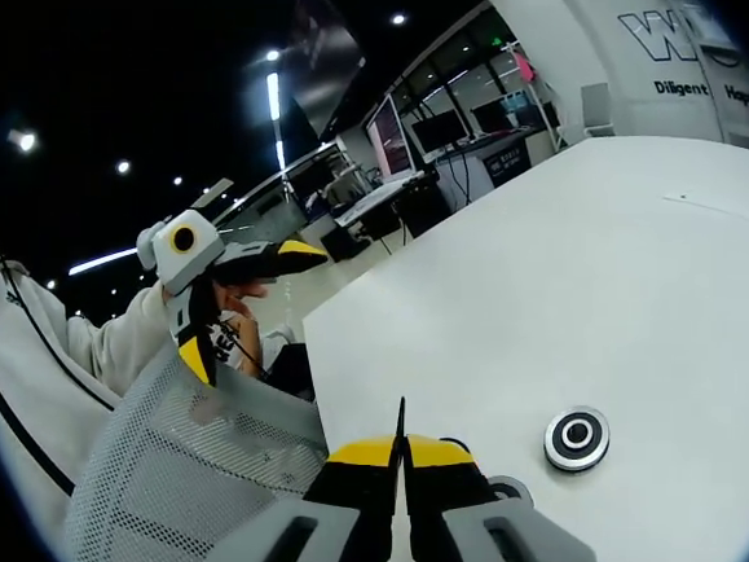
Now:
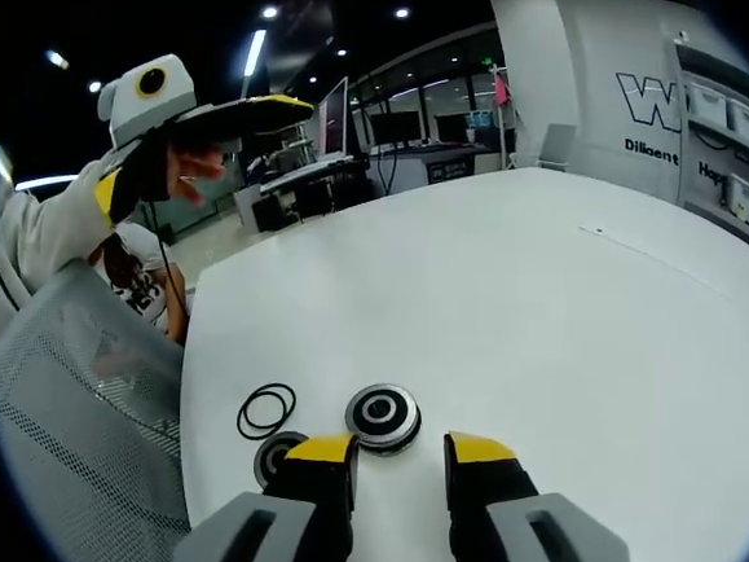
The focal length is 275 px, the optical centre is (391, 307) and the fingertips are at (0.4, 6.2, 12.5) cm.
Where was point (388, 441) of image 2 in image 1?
[586, 462]
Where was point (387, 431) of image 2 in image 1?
[583, 455]
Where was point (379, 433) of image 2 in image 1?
[577, 457]
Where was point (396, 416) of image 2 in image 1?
[592, 440]
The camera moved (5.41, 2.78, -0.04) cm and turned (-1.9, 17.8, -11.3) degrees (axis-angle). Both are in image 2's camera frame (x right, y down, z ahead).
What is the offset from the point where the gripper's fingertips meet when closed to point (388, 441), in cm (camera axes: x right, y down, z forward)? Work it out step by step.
In image 1: (586, 462)
Lens distortion: too large to triangulate
Depth ≈ 13.0 cm
Right of the camera ≈ -0.2 cm
Down from the camera ≈ 6.9 cm
From the fingertips = (right, down, depth) - fingertips = (-0.2, 6.9, 13.0) - (0.4, 6.2, 12.5) = (-0.6, 0.7, 0.5) cm
Would closing now pinch that exact spot? yes
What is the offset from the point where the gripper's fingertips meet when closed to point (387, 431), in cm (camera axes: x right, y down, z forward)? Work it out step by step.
In image 1: (583, 455)
Lens distortion: too large to triangulate
Depth ≈ 13.4 cm
Right of the camera ≈ -0.2 cm
Down from the camera ≈ 6.5 cm
From the fingertips = (right, down, depth) - fingertips = (-0.2, 6.5, 13.4) - (0.4, 6.2, 12.5) = (-0.6, 0.3, 0.9) cm
Would closing now pinch that exact spot? maybe
